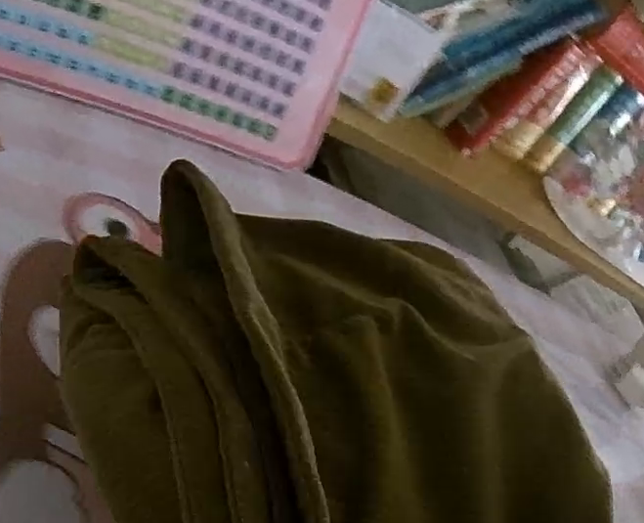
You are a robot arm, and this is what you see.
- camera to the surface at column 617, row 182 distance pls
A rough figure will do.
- Depth: 64 cm.
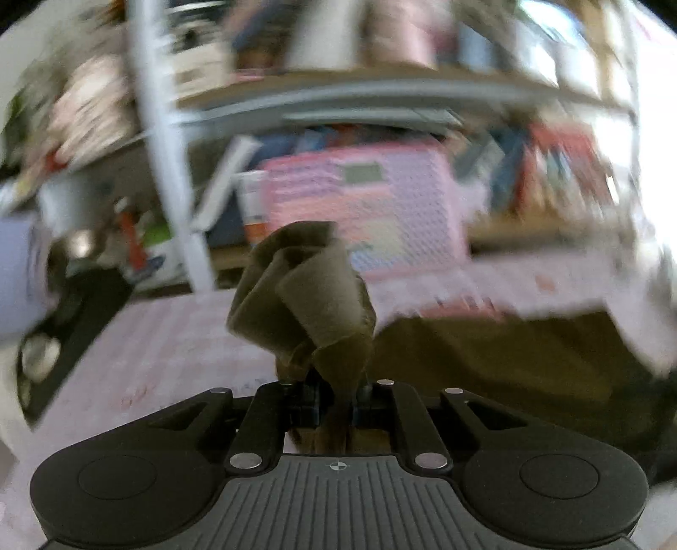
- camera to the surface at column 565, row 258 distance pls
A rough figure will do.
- Depth: 48 cm.
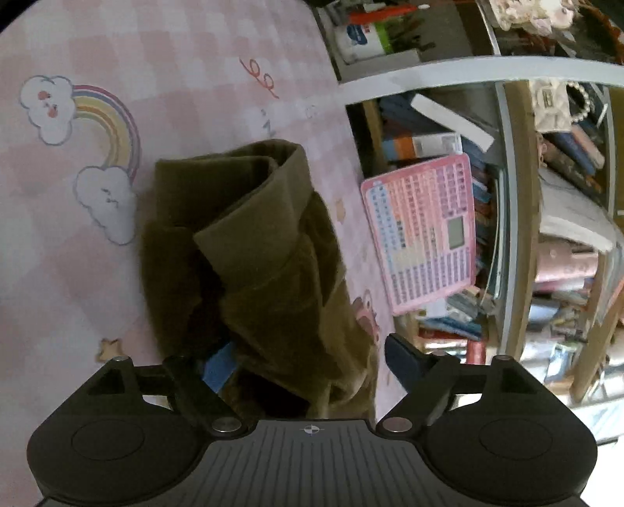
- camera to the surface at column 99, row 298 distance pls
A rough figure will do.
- Depth: 11 cm.
